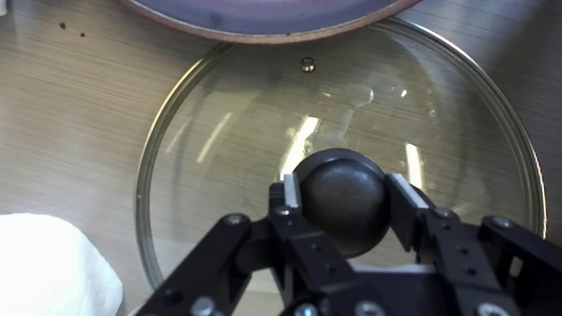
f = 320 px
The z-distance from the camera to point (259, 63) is 8.9 inches.
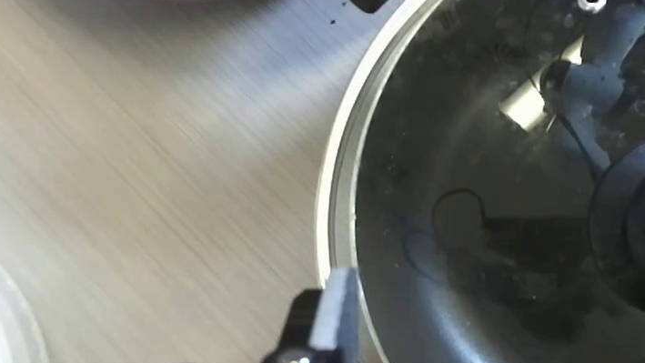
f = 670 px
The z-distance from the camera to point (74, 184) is 16.0 inches.
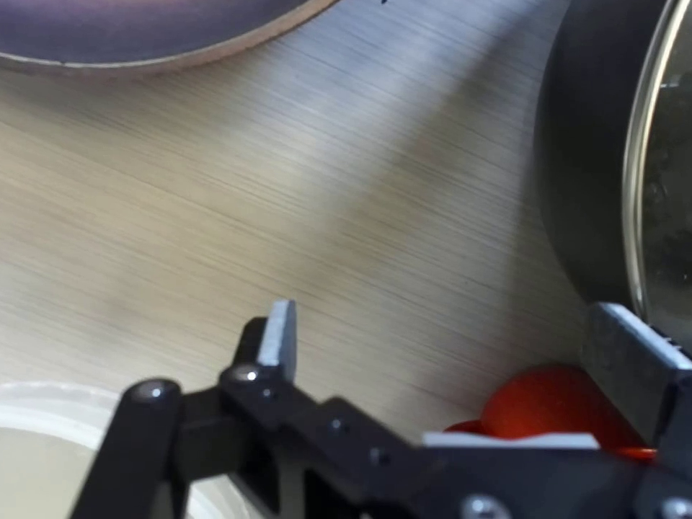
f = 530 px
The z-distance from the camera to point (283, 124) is 9.6 inches.
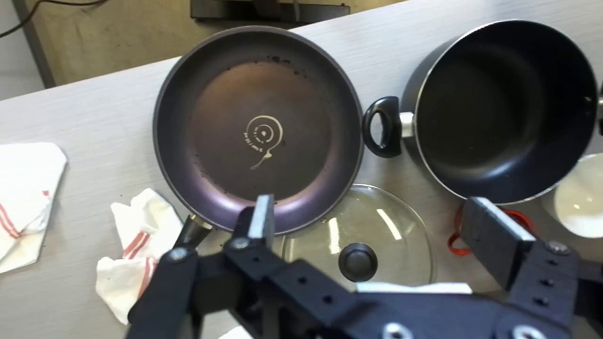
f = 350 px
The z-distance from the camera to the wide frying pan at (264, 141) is 22.2 inches.
